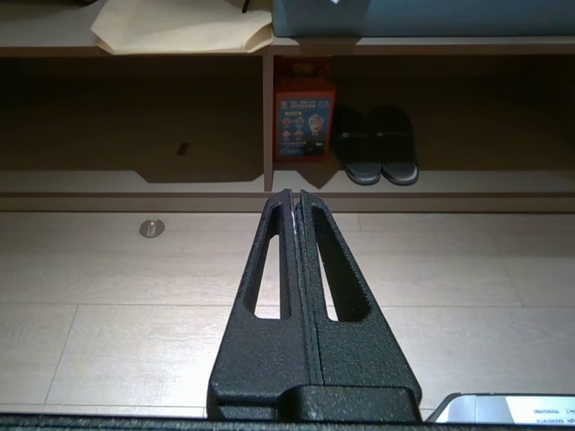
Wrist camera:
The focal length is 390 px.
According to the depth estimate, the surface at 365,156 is 95.8 centimeters from the camera.
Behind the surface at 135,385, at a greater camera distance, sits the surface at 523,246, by 24.5 centimeters.
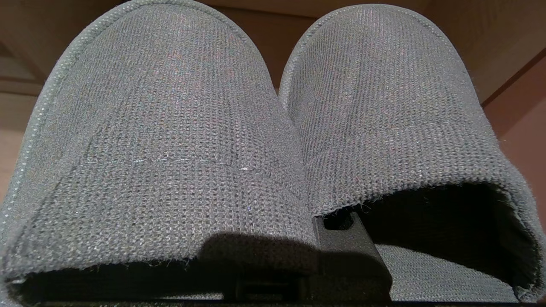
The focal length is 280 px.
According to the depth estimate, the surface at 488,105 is 69.9 centimeters from the camera.
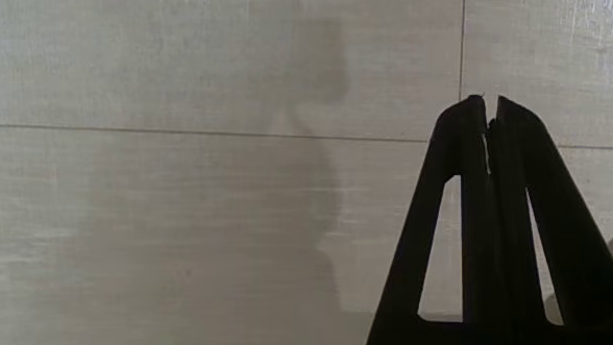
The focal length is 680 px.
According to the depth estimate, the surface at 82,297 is 59.7 centimeters from the camera.
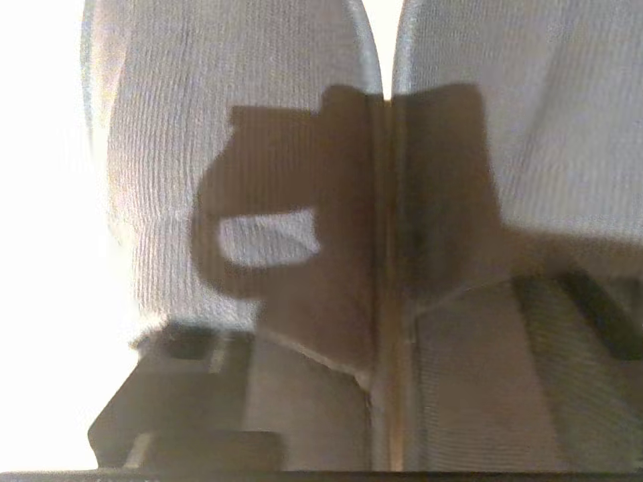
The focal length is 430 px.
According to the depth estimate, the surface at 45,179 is 16.8 centimeters from the camera.
